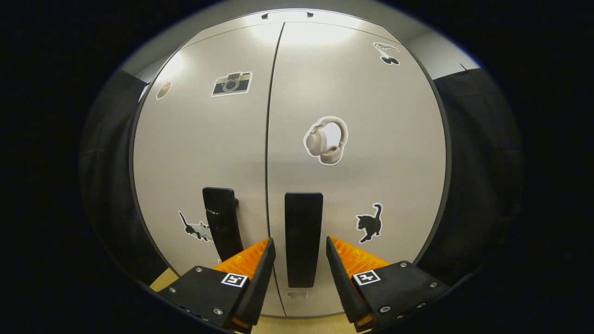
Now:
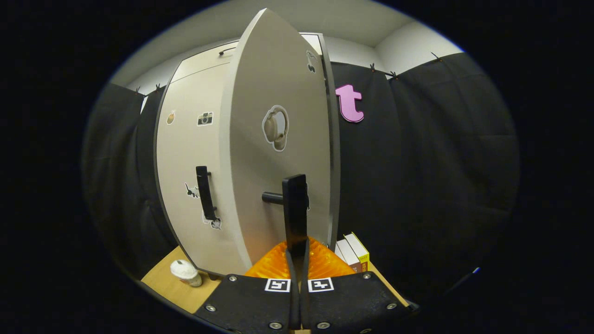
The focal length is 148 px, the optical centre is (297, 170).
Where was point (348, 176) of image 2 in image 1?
hidden
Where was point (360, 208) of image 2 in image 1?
hidden
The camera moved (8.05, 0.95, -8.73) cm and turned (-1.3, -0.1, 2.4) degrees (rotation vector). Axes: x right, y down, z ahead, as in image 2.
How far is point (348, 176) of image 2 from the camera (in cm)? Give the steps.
Same point in image 1: hidden, so can't triangulate
Depth by eye ≈ 42.2 cm
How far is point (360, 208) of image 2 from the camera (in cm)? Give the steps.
Same point in image 1: hidden, so can't triangulate
Depth by eye ≈ 43.5 cm
